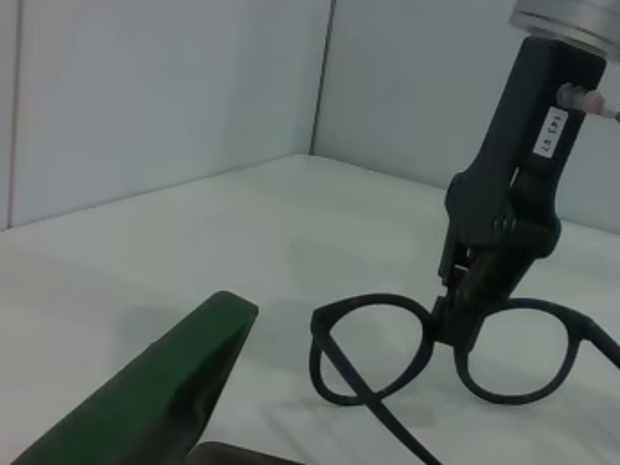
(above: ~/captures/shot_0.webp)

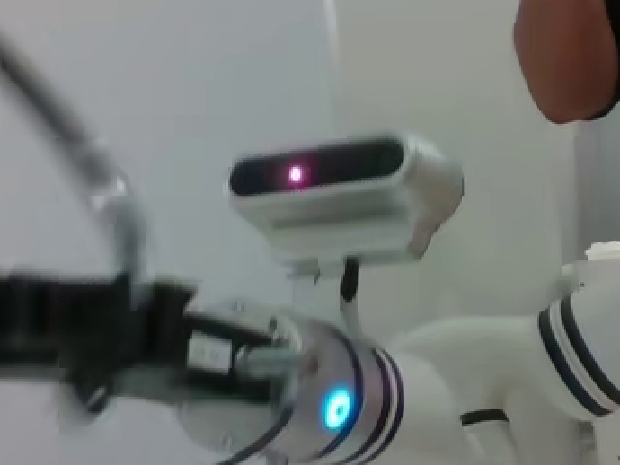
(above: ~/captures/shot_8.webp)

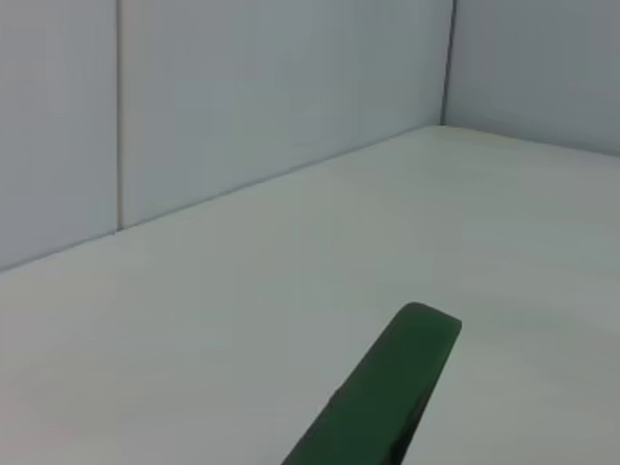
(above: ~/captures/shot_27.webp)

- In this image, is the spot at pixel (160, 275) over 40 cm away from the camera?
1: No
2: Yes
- 2
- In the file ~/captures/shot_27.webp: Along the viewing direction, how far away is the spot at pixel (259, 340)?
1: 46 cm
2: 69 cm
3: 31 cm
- 1
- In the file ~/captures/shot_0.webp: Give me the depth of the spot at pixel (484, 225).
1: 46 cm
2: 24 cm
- 1
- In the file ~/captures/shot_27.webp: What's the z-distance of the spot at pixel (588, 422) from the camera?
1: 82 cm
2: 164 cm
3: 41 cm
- 3
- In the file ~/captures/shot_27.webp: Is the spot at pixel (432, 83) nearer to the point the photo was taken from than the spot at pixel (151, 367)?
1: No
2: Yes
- 1
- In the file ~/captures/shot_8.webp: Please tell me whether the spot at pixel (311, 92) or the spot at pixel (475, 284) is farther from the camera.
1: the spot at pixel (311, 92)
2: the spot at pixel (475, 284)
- 2
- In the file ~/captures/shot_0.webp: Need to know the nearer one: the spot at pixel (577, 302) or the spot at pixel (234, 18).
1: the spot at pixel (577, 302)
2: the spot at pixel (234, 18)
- 1
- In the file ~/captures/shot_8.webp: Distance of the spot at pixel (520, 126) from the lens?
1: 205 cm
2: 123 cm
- 1
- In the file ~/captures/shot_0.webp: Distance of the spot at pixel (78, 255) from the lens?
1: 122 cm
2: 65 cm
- 2
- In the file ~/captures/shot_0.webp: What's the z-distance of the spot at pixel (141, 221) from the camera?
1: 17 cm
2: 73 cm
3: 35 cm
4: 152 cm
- 2
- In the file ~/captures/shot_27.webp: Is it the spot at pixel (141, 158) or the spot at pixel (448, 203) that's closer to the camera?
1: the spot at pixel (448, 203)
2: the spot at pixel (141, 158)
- 2
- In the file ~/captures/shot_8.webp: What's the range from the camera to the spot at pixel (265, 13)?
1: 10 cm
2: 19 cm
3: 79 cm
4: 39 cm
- 3
